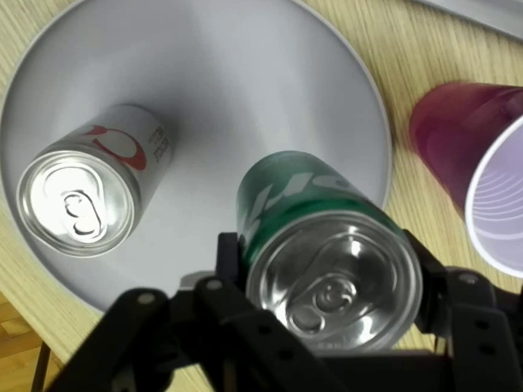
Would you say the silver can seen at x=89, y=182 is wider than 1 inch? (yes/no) yes
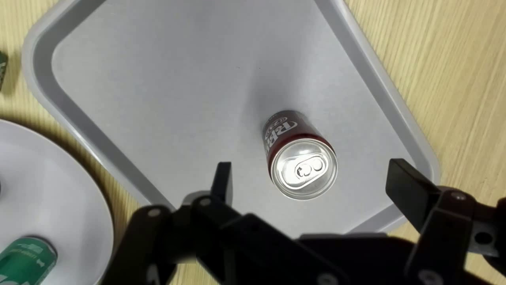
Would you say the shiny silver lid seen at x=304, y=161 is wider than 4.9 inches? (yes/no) no
